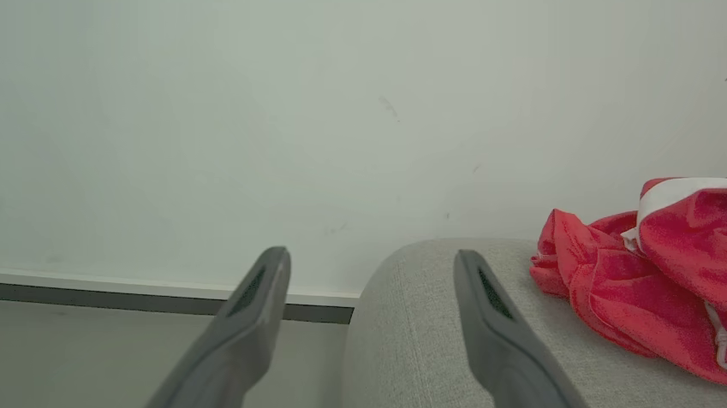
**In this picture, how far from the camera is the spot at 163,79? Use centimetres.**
It's roughly 63.4 cm from the lens.

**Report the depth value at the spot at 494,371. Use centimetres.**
Approximately 7.8 cm.

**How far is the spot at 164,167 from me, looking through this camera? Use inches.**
It's about 27.1 in away.

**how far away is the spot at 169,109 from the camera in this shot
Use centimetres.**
Somewhere near 65.1 cm.

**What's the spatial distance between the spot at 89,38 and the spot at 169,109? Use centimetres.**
Somewhere around 13.7 cm.

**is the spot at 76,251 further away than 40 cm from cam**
Yes

